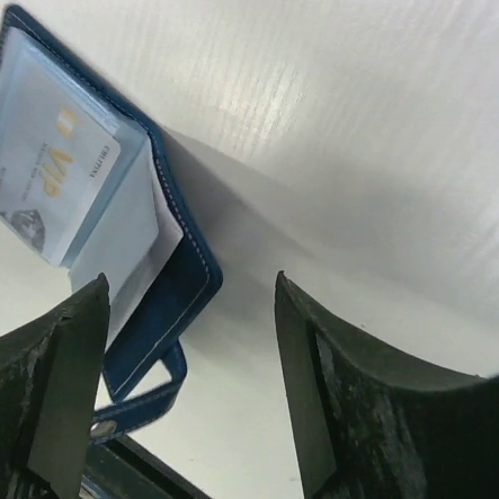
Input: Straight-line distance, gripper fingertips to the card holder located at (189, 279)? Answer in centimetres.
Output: About 0.8 cm.
